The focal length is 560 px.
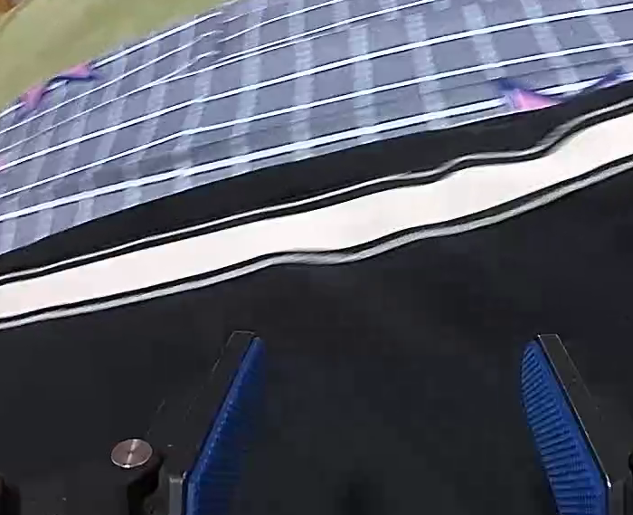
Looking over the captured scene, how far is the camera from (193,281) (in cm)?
28.1

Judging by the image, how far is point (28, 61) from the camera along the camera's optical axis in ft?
2.398

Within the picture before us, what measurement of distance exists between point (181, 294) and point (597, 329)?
194 mm

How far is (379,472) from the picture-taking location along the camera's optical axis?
187 millimetres

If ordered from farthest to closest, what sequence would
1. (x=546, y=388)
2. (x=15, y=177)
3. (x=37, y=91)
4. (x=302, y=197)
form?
1. (x=37, y=91)
2. (x=15, y=177)
3. (x=302, y=197)
4. (x=546, y=388)

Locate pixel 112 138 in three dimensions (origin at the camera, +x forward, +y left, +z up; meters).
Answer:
(0.427, 0.168, 0.092)

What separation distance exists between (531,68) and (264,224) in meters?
0.193

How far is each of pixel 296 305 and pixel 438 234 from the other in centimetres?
7.1

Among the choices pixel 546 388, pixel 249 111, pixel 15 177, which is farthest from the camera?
pixel 15 177

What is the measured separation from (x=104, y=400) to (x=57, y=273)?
0.356 ft

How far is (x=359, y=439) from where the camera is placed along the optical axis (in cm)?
19.8

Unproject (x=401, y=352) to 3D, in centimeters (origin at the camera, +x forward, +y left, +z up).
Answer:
(21.7, -3.3, -3.8)

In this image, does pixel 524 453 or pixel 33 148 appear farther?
pixel 33 148

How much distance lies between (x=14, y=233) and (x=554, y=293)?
38.9cm

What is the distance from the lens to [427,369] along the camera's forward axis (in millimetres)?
209

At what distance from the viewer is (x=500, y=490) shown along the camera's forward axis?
0.548 feet

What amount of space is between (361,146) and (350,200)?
1.59 inches

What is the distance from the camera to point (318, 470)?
0.636 feet

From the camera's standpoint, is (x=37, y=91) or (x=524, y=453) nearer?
(x=524, y=453)

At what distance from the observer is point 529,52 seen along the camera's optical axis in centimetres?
32.8

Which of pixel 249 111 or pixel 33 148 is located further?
pixel 33 148

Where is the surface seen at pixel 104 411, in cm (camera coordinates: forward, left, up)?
(25.0, 10.3, -7.5)

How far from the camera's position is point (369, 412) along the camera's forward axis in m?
0.205
